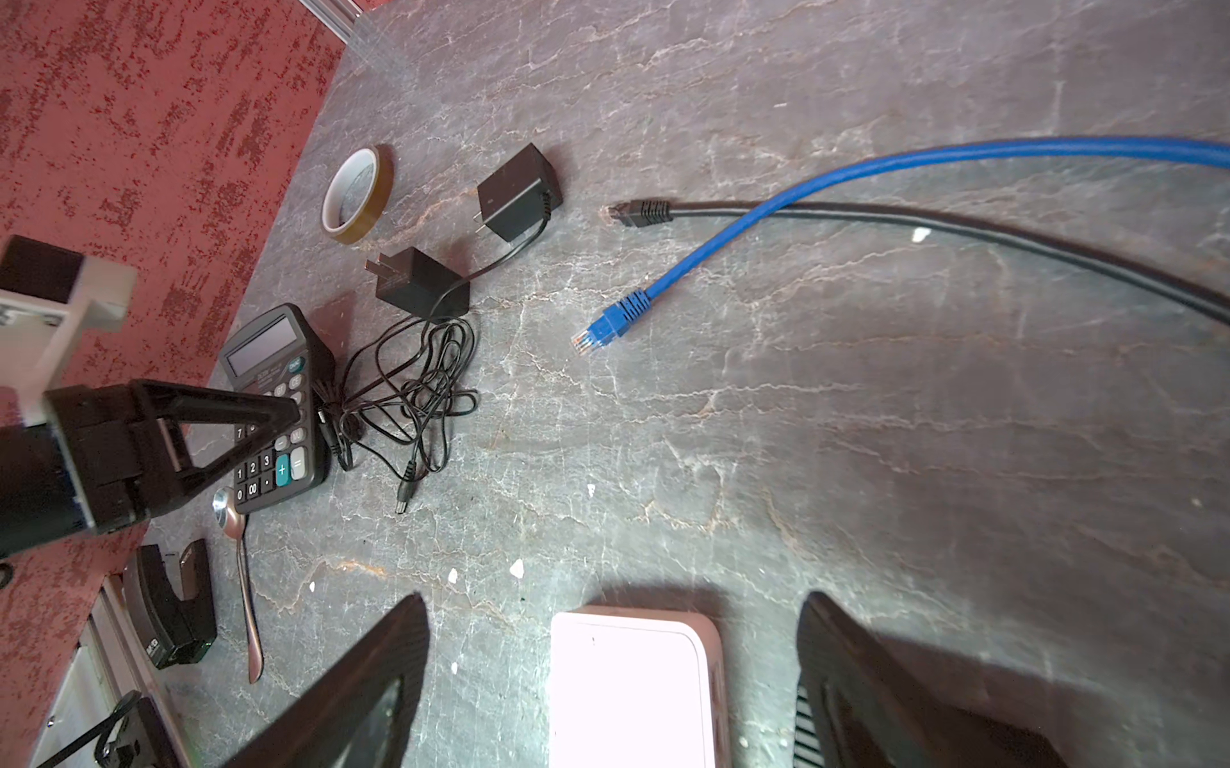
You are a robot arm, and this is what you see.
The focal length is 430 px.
Question: Looking at a transparency of this image from its reverse side, is the calculator to the right or left?
Answer: Right.

Question: Which image direction, left or right, takes a centred tool toward the plug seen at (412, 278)?
Answer: Left.

